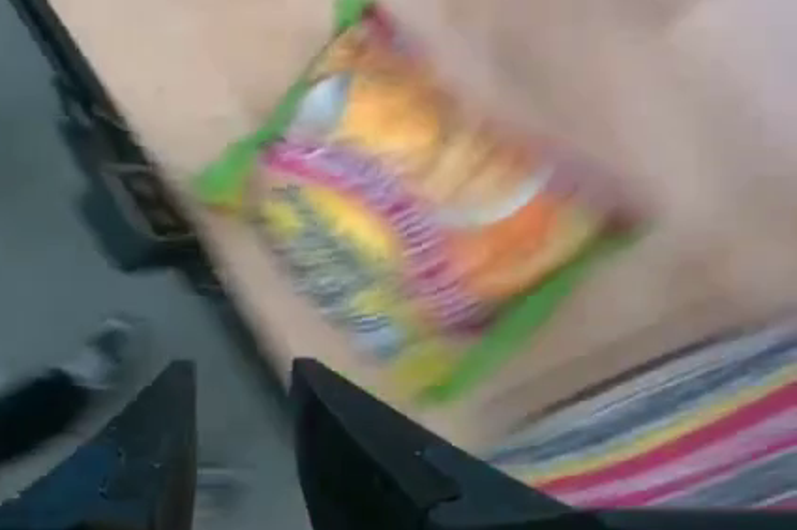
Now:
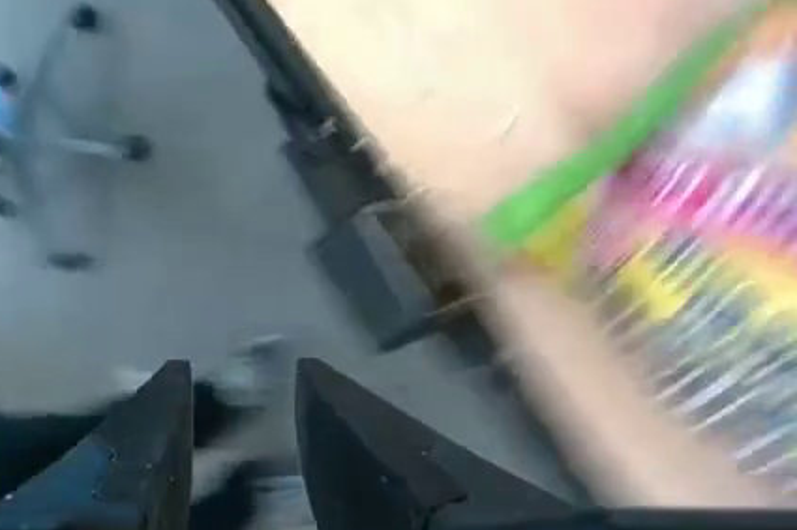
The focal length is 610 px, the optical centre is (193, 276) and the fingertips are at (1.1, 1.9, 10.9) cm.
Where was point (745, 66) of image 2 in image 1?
[323, 75]
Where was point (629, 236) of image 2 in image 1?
[271, 188]
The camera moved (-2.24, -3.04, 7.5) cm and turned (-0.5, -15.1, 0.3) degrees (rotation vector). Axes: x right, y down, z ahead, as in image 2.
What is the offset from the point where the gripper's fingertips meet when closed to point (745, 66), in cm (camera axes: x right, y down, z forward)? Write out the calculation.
In image 1: (323, 75)
Lens distortion: small
Without the rotation = (323, 75) rotated by (0.5, 15.1, -0.3) degrees = (505, 48)
Parallax in x = 505 - 745 = -240 px
Pixels from centre = 505 - 193 = 312 px
Depth = (focal length * move right - pixels from centre * move ahead) / parallax = (610 * (-2.24) - 312 * 7.5) / (-240) = (-1366.4 - 2340) / (-240) = -3706.4 / (-240) = 15.4 cm
Right of the camera ≈ 14.1 cm
Down from the camera ≈ -5.4 cm
Offset = (right, down, depth) - fingertips = (14.1, -5.4, 15.4) - (1.1, 1.9, 10.9) = (13.0, -7.3, 4.5) cm
Is that point where the fingertips would close? no
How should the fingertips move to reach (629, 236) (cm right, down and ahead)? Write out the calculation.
In image 1: (271, 188)
Lens distortion: small
Without the rotation = (271, 188) rotated by (0.5, 15.1, -0.3) degrees = (444, 175)
Parallax in x = 444 - 629 = -185 px
Pixels from centre = 444 - 193 = 251 px
Depth = (focal length * move right - pixels from centre * move ahead) / parallax = (610 * (-2.24) - 251 * 7.5) / (-185) = (-1366.4 - 1882.5) / (-185) = -3248.9 / (-185) = 17.6 cm
Right of the camera = (x - centre x) * depth / focal length = (629 - 193) * 17.6 / 610 = 12.6 cm
Down from the camera = (y - centre y) * depth / focal length = (236 - 276) * 17.6 / 610 = -1.2 cm
Offset = (right, down, depth) - fingertips = (12.6, -1.2, 17.6) - (1.1, 1.9, 10.9) = (11.5, -3.1, 6.7) cm
Is that point where the fingertips would close? no
